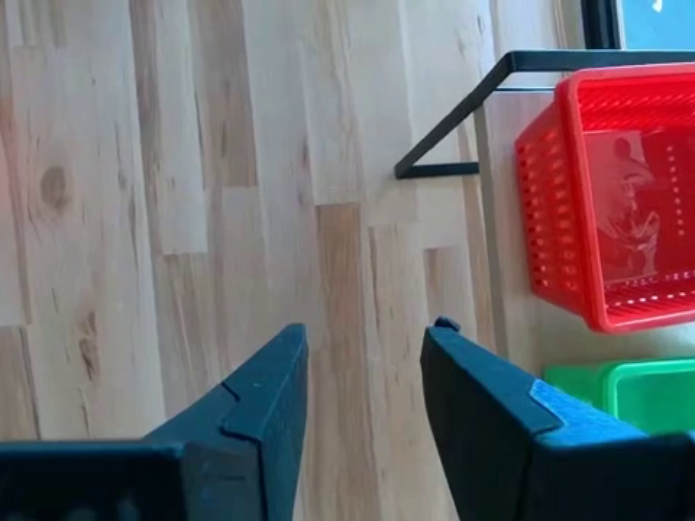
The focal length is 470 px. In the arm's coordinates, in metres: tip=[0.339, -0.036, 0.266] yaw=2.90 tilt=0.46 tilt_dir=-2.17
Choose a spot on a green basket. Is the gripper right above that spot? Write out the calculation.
Green basket: at (669, 395)
Spot straight below the gripper: (278, 307)
Gap right in the image ≈ 0.222 m
Gap up in the image ≈ -0.049 m
Image right, in the arm's axes = (cos(yaw), sin(yaw)) = (cos(2.90), sin(2.90)) = (-0.971, 0.239)
Image up, in the arm's axes = (-sin(yaw), cos(yaw)) = (-0.239, -0.971)
Move = gap right × image right + gap up × image up = 0.222 × (-0.971, 0.239) + (-0.049) × (-0.239, -0.971) = (-0.204, 0.101) m
New position = tip + move = (0.339, -0.036) + (-0.204, 0.101) = (0.135, 0.065) m
Length of the move = √((-0.204)² + 0.101²) = 0.228 m
Lined up (within 0.02 m)? 0.228 ≥ 0.02, so no
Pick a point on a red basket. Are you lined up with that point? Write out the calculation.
Red basket: at (647, 151)
Spot straight below the gripper: (278, 307)
Gap right in the image ≈ 0.209 m
Gap up in the image ≈ 0.097 m
Image right, in the arm's axes = (cos(yaw), sin(yaw)) = (cos(2.90), sin(2.90)) = (-0.971, 0.239)
Image up, in the arm's axes = (-sin(yaw), cos(yaw)) = (-0.239, -0.971)
Move = gap right × image right + gap up × image up = 0.209 × (-0.971, 0.239) + 0.097 × (-0.239, -0.971) = (-0.226, -0.044) m
New position = tip + move = (0.339, -0.036) + (-0.226, -0.044) = (0.113, -0.080) m
Length of the move = √((-0.226)² + (-0.044)²) = 0.230 m
Lined up (within 0.02 m)? 0.230 ≥ 0.02, so no
